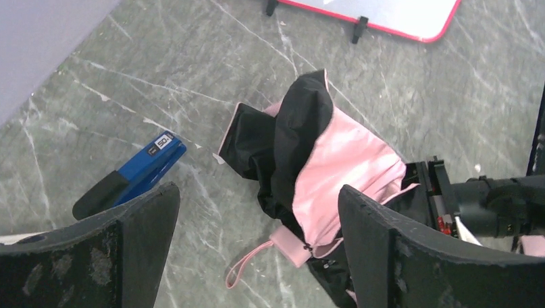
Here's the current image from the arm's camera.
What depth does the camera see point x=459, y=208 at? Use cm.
26.9 cm
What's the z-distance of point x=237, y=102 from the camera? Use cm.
44.0 cm
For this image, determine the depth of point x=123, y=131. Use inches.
16.1 in
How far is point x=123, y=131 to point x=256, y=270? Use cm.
26.4 cm
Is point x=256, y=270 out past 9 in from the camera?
yes
